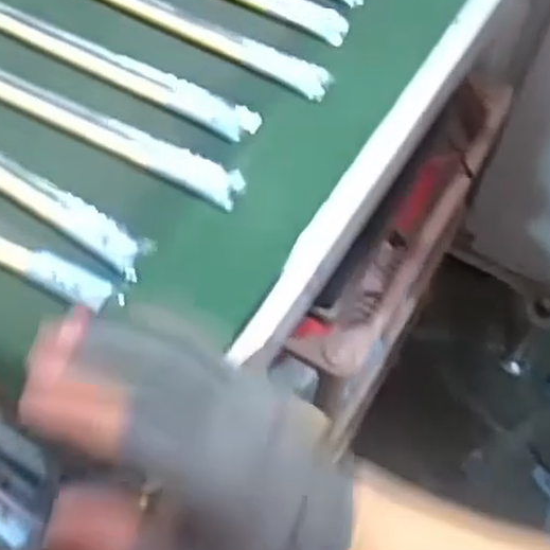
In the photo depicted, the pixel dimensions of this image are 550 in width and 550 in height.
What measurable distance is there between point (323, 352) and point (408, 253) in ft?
0.413

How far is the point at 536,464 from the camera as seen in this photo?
1052 millimetres

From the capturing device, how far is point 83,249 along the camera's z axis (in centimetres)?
45.3

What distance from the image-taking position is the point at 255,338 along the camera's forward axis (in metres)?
0.433

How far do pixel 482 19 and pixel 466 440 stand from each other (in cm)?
61.3

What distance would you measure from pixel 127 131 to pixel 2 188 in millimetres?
83

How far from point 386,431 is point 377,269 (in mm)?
413

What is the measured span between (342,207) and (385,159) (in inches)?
1.83

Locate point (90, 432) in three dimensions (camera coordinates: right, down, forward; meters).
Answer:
(-0.071, 0.060, 0.312)

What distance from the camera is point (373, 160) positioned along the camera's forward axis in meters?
0.503

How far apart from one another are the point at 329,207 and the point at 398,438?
0.598 metres

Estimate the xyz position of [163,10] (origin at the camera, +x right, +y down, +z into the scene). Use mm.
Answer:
(-79, -188, 552)

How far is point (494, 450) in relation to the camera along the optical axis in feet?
3.434

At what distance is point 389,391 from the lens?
1.039 metres

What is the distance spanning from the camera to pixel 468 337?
3.516ft

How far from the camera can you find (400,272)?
2.164ft

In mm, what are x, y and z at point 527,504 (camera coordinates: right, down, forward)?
(309, 279, 1029)

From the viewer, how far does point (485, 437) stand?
41.35 inches
